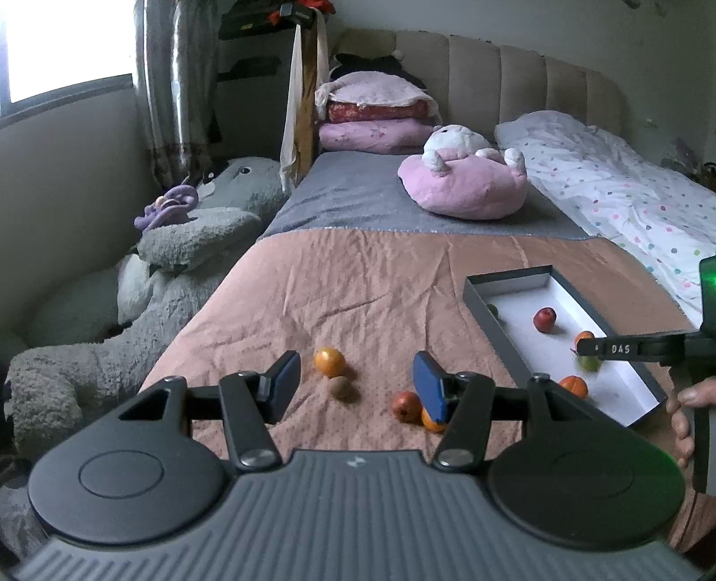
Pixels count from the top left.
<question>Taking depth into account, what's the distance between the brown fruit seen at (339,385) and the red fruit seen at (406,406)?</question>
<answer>about 3.1 in</answer>
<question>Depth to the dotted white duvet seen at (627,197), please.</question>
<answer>about 29.2 in</answer>
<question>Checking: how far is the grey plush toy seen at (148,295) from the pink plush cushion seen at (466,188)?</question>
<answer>about 34.4 in</answer>
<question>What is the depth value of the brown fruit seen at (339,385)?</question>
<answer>about 14.2 in</answer>
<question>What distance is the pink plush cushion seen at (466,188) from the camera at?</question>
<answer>about 27.7 in</answer>
